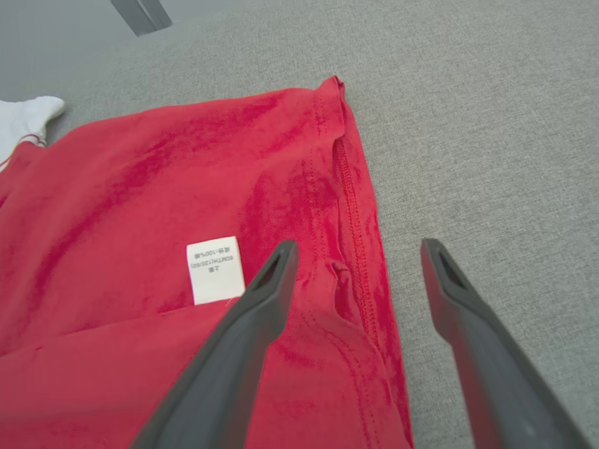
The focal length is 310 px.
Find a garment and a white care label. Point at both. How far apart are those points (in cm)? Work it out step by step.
Garment: pixel (79, 328), depth ≈ 16.9 cm
White care label: pixel (212, 254), depth ≈ 16.0 cm
Gap in the image plane ≈ 9.2 cm
Depth gap = 16.9 - 16.0 = 0.9 cm
Total distance = √(gap in the image plane² + depth gap²) = √(9.2² + 0.9²) = 9.2 cm
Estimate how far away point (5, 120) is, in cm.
27.7
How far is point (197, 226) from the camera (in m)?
0.187
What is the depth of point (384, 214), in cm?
18.1
